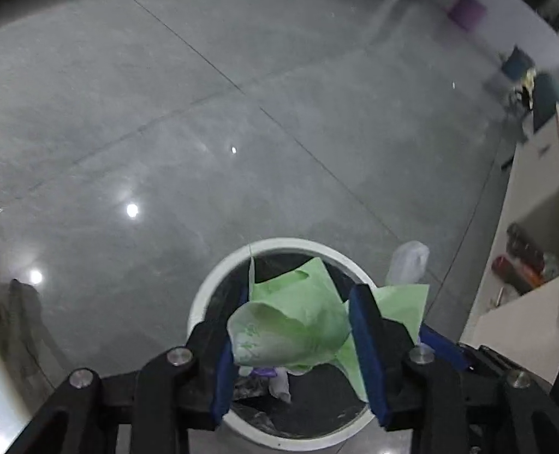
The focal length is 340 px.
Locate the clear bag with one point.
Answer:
[408,261]

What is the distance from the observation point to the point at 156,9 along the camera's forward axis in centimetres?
99.0

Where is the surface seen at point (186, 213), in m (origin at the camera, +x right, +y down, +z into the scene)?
(-0.190, -0.026, 0.667)

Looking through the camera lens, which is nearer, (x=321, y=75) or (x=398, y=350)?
(x=398, y=350)

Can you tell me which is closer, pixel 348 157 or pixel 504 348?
pixel 504 348

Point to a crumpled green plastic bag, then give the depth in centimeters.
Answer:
(293, 318), 10.8 centimeters

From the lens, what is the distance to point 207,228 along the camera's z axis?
66.7 cm

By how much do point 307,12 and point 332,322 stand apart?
5.267ft

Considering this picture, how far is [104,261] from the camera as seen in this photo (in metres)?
0.561

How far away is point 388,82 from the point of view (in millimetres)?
1238

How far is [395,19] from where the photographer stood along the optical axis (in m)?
1.764

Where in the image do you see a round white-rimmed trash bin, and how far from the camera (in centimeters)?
(216, 280), 34.8 centimeters

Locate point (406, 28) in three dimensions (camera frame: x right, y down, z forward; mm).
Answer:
(804, -1262, 1759)

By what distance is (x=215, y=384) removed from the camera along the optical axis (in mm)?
77

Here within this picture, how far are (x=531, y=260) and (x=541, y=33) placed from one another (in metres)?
3.260

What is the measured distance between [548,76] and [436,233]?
178.7cm

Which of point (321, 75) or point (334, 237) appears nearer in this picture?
point (334, 237)

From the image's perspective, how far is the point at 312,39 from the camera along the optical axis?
1210 mm

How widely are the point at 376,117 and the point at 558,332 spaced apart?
89.7 centimetres

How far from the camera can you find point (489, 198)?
1100 mm
